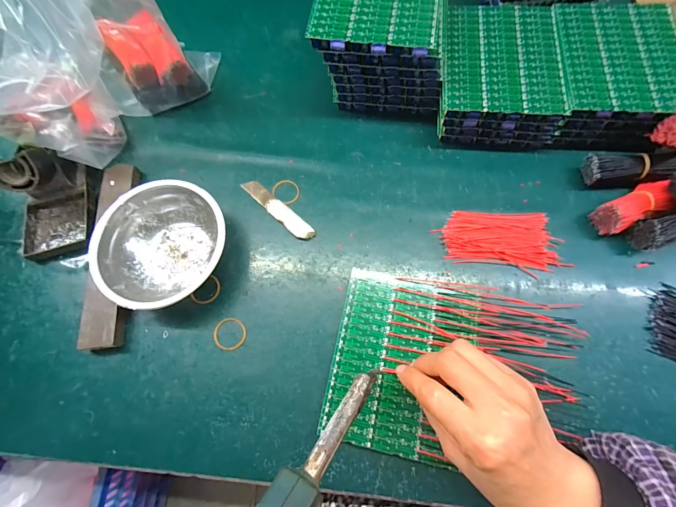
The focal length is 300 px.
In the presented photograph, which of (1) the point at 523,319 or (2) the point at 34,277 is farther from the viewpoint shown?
(2) the point at 34,277

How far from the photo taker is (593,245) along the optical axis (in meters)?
0.316

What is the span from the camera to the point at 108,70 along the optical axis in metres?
0.405

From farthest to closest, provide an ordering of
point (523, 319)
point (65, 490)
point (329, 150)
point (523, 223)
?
point (65, 490) → point (329, 150) → point (523, 223) → point (523, 319)

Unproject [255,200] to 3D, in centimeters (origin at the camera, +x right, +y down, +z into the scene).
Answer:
(-9.3, -6.0, 34.4)

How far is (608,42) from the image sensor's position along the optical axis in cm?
32.8

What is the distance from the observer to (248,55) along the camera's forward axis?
0.408 meters

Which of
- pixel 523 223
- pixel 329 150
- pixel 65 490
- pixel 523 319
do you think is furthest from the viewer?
pixel 65 490

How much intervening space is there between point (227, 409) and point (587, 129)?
466 millimetres

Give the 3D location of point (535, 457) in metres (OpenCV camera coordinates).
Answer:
(0.123, 0.127, 0.190)

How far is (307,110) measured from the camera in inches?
15.10

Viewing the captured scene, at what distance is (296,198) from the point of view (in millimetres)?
345

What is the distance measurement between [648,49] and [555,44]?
0.306 ft

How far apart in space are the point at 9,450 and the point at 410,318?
1.255ft

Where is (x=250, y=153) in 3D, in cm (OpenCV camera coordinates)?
(-10.3, -11.8, 36.2)

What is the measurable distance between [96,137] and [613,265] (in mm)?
567

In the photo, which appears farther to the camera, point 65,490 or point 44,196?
point 65,490

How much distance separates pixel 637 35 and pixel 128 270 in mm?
593

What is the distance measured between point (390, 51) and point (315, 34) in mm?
75

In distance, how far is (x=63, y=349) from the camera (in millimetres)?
299

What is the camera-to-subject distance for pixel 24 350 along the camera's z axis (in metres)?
0.306

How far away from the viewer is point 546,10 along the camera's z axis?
1.126ft

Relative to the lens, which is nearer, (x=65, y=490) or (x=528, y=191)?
(x=528, y=191)
